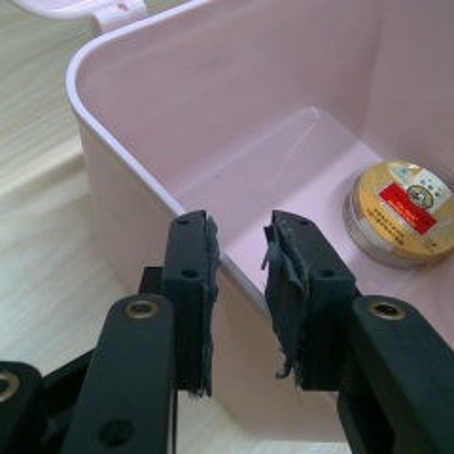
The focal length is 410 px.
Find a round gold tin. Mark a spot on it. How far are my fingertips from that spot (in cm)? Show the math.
Where the fingertips would meet: pixel (239, 254), depth ≈ 11.4 cm
Round gold tin: pixel (403, 220), depth ≈ 24.6 cm
Ahead = object depth - fingertip depth = 24.6 - 11.4 = 13.2 cm
Right of the fingertips ≈ 11.1 cm
Down from the fingertips ≈ -1.2 cm
Straight-line distance = √(ahead² + right² + down²) = √(13.2² + 11.1² + (-1.2)²) = 17.3 cm
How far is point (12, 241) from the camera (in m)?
0.232
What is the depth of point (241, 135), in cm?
28.1
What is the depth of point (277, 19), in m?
0.214
